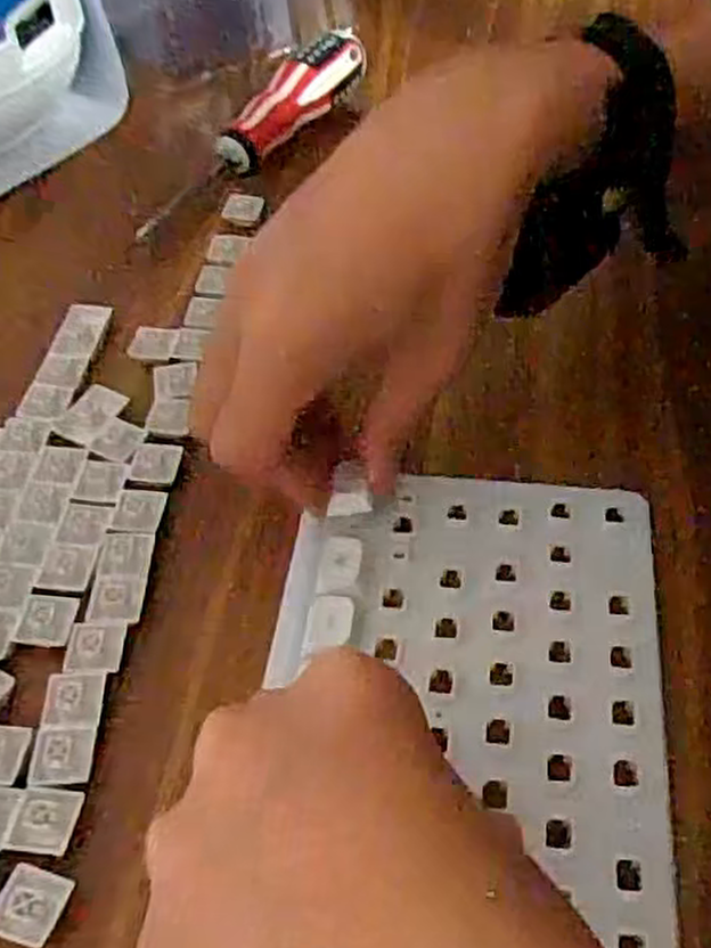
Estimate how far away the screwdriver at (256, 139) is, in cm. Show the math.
Opposite edges: (136, 232), (366, 51)
Real size across the line of sight ≈ 15.1 cm
Apparent size = √((366 - 136)² + (232 - 51)²) = 293 px
Focal length ≈ 880 px
Distance = focal length · real size / apparent size = 880 · 15.1 / 293 = 45.4 cm
